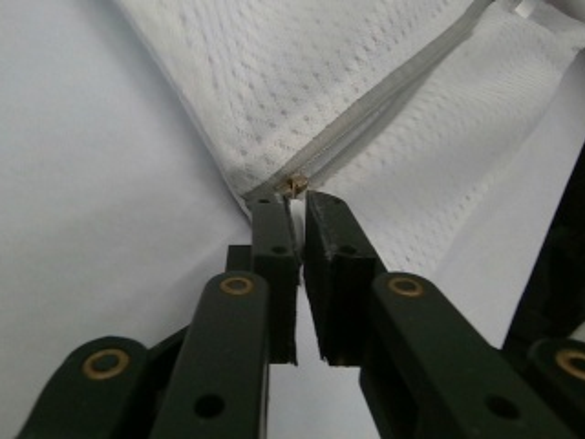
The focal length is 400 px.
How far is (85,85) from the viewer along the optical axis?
0.113m

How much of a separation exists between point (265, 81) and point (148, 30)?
45 mm

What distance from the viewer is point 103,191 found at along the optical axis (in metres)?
0.111

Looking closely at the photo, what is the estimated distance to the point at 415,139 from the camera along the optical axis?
0.616 ft

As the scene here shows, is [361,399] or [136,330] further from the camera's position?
[361,399]

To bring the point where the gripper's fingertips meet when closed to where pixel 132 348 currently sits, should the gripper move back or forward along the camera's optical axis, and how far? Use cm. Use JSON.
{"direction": "back", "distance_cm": 5.5}

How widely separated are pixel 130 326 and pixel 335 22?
0.149 metres

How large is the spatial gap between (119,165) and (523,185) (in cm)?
23.5

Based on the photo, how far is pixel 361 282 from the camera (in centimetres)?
8.0

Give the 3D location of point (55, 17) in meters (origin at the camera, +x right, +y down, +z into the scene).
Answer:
(-0.070, -0.060, 0.111)

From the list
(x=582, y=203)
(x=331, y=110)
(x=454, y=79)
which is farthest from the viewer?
(x=582, y=203)

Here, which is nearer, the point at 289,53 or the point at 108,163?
the point at 108,163

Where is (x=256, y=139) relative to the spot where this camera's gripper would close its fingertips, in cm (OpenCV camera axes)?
(-1.2, -2.9, 2.3)

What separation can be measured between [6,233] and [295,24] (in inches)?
5.15

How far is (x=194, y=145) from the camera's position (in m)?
0.130

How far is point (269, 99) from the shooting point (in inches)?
5.69

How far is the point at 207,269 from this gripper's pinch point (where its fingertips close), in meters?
0.034

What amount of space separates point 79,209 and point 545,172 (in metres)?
0.278

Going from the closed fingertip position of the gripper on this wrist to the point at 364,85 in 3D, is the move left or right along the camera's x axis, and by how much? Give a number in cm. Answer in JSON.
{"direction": "right", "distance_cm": 3.2}

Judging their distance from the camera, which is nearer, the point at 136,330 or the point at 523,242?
the point at 136,330

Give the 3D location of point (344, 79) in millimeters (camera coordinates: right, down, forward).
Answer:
(22, -60, 173)

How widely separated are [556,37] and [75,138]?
0.318 m

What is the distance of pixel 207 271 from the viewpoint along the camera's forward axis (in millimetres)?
126

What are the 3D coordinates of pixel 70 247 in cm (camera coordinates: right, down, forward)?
(-6.1, 0.8, 10.4)

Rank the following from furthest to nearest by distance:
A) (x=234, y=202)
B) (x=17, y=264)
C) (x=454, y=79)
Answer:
(x=454, y=79)
(x=234, y=202)
(x=17, y=264)

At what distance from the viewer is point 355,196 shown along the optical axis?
0.533ft

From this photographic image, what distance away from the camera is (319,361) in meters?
0.145
